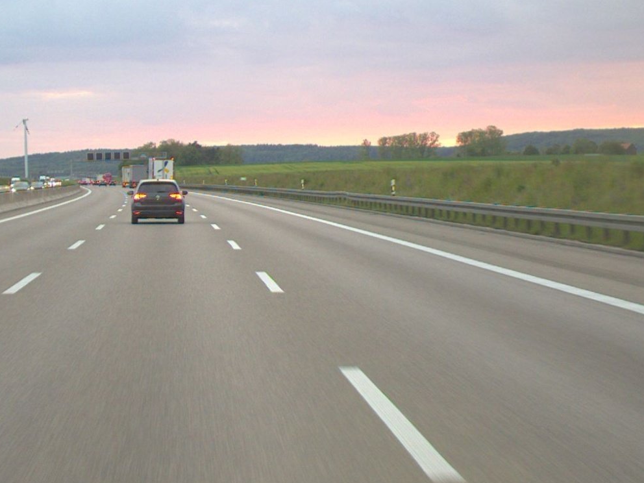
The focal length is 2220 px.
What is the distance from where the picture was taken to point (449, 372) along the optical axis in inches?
658

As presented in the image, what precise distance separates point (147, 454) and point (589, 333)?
957 cm

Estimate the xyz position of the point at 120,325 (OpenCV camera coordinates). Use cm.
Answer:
(-195, 81, 2155)

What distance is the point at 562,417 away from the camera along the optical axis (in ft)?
45.0

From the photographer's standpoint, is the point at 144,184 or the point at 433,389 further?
the point at 144,184

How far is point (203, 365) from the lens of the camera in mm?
17062

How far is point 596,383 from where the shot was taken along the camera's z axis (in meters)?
16.0

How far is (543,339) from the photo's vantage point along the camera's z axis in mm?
19798

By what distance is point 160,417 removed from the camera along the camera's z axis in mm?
13527

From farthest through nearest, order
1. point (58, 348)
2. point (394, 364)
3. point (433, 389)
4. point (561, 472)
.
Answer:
1. point (58, 348)
2. point (394, 364)
3. point (433, 389)
4. point (561, 472)

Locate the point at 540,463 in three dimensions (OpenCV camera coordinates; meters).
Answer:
(1.13, 1.14, 11.58)

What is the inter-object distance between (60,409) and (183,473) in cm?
303

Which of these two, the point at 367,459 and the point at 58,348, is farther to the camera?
the point at 58,348

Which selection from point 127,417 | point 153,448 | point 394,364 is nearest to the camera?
point 153,448

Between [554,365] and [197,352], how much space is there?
299cm

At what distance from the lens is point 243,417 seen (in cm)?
1358

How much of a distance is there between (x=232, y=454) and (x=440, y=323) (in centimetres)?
1045

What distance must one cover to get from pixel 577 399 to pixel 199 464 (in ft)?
13.8

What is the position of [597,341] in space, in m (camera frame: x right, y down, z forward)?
(2.44, 0.88, 19.88)

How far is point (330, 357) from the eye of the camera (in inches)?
704

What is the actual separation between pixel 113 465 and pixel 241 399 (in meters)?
3.24

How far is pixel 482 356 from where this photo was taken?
723 inches

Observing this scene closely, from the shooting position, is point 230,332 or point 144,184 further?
point 144,184
